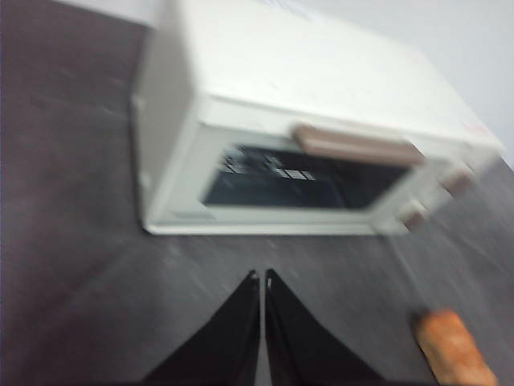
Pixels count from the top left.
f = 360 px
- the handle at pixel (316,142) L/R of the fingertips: Right.
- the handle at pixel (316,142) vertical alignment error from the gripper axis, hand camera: Up: 0.011 m.
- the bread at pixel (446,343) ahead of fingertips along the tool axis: 0.224 m.
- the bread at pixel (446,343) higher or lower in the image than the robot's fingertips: Lower.
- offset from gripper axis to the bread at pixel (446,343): Right: 0.214 m and down: 0.242 m.
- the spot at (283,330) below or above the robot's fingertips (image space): Below.
